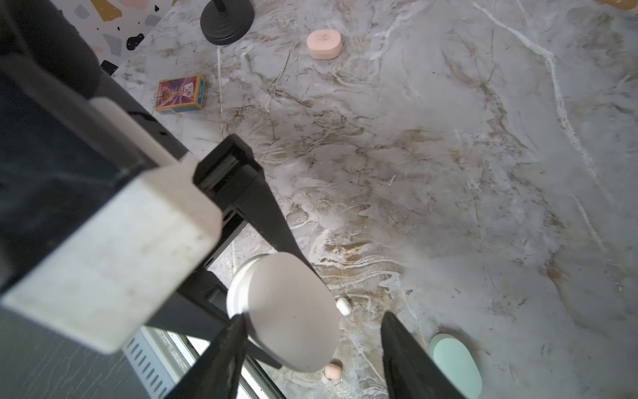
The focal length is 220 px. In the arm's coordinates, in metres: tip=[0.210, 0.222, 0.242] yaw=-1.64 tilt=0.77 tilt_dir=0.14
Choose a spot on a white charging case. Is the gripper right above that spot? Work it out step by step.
White charging case: at (290, 311)
Going straight down, the gripper lands at: (321, 312)
Error right in the picture ~ -0.013 m
Error up in the picture ~ 0.002 m
Picture right, in the arm's axes = (cos(yaw), sin(yaw)) = (cos(-1.64), sin(-1.64)) = (-0.069, -0.998)
Picture up, in the arm's axes = (-sin(yaw), cos(yaw)) = (0.998, -0.069)
Move = error right * picture right + error up * picture up = -0.013 * (-0.069, -0.998) + 0.002 * (0.998, -0.069) = (0.003, 0.013) m
New position = tip + move = (0.210, 0.222) + (0.003, 0.013) = (0.213, 0.235) m
Length of the move = sqrt(0.003**2 + 0.013**2) = 0.013 m
Lined up (within 0.02 m)? 0.013 < 0.02, so yes
